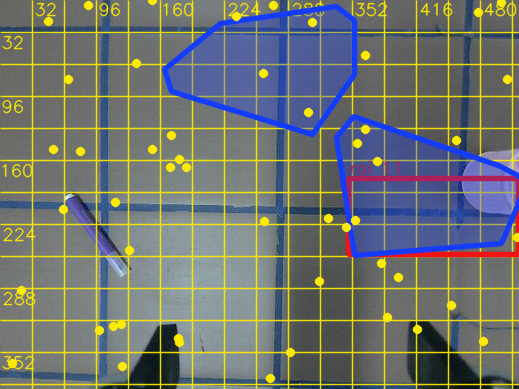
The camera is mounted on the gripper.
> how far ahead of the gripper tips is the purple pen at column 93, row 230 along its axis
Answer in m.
0.352
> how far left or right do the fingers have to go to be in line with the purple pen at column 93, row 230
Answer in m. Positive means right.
-0.246
